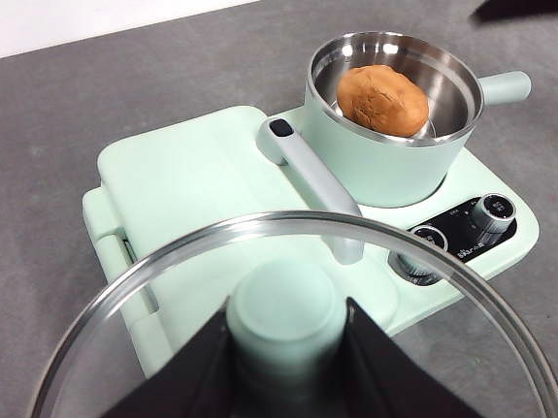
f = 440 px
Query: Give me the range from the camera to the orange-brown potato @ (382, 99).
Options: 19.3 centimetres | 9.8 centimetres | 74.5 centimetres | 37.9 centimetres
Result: 37.9 centimetres
